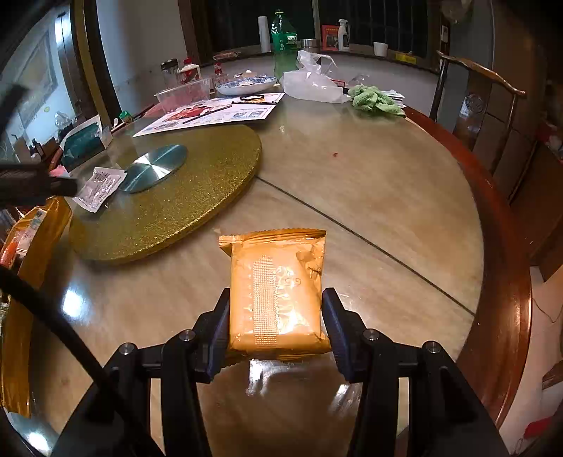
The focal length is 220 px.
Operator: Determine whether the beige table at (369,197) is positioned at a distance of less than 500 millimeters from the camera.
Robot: yes
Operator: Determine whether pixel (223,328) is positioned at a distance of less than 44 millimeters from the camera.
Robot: no
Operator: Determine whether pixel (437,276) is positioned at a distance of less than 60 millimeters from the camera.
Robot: no
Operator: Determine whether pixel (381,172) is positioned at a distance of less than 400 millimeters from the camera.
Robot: yes
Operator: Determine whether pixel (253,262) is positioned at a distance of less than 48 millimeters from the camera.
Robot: no
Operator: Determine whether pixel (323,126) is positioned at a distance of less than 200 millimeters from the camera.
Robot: no
